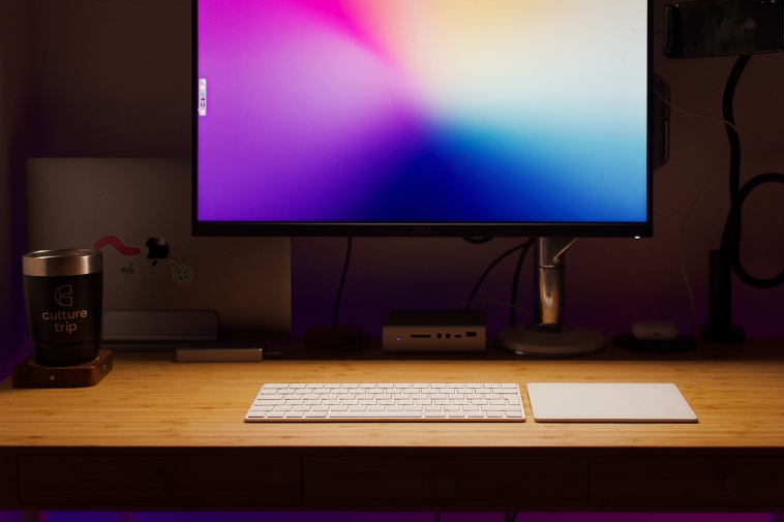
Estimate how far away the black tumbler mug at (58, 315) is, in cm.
113.4
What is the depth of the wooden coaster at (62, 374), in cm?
113.1
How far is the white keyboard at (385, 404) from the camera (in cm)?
102.8
